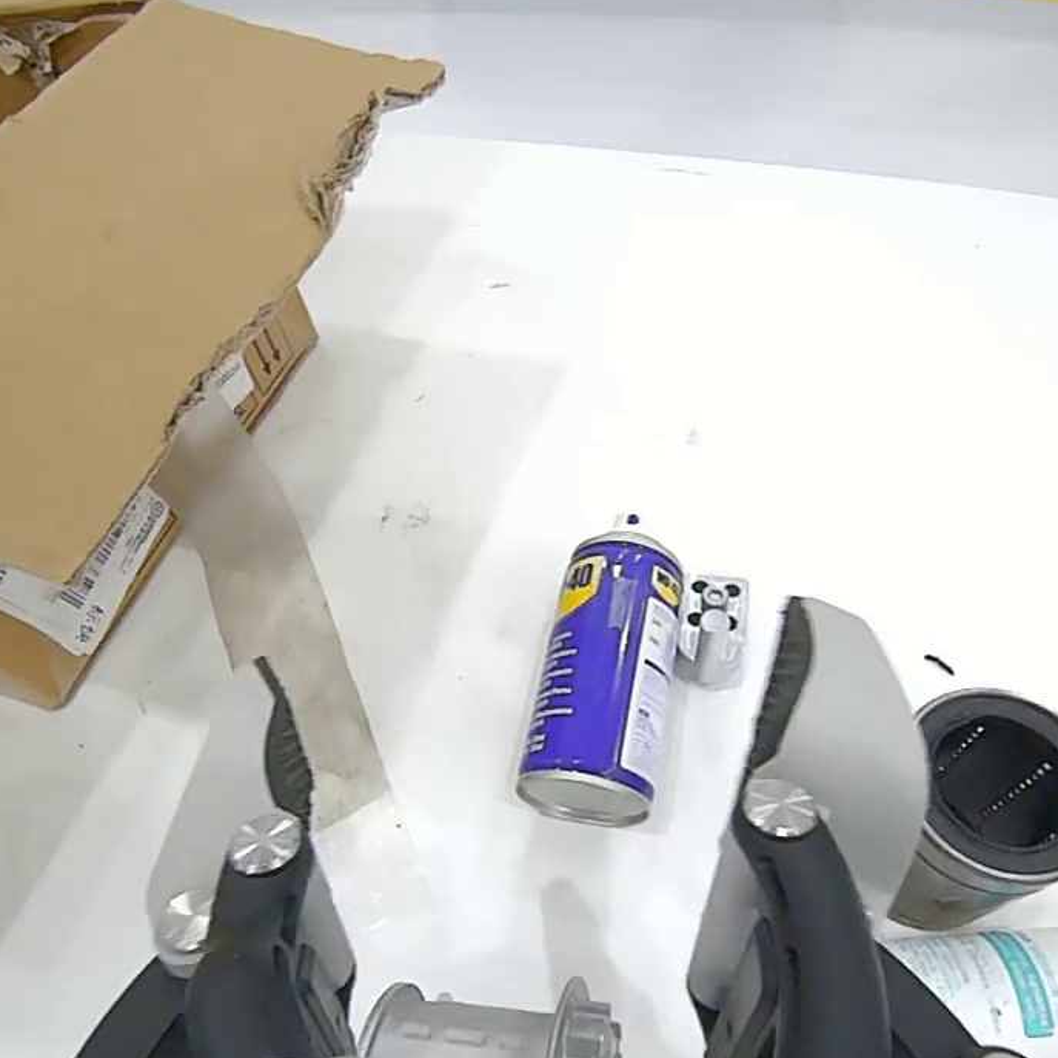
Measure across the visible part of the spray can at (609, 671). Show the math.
Physical size ≈ 4.2 cm
Opposite edges: (544, 658), (670, 685)
Size in pixels = √((670 − 544)² + (685 − 658)²) = 129 px
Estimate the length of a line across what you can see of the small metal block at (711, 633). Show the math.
Physical size ≈ 4.2 cm
Opposite edges: (705, 687), (718, 575)
Size in pixels = √((718 − 705)² + (687 − 575)²) = 113 px
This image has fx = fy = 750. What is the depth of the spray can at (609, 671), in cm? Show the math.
Depth = focal length × physical size ÷ size in pixels = 750 × 4.2 ÷ 129 = 24.4 cm
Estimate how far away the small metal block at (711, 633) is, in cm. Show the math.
Depth = focal length × physical size ÷ size in pixels = 750 × 4.2 ÷ 113 = 27.9 cm
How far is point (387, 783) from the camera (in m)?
0.274
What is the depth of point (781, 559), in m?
0.303
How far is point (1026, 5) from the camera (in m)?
1.944
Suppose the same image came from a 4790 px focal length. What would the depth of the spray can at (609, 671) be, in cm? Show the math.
Depth = focal length × physical size ÷ size in pixels = 4790 × 4.2 ÷ 129 = 156.0 cm
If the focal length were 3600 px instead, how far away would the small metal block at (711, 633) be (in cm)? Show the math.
Depth = focal length × physical size ÷ size in pixels = 3600 × 4.2 ÷ 113 = 133.8 cm
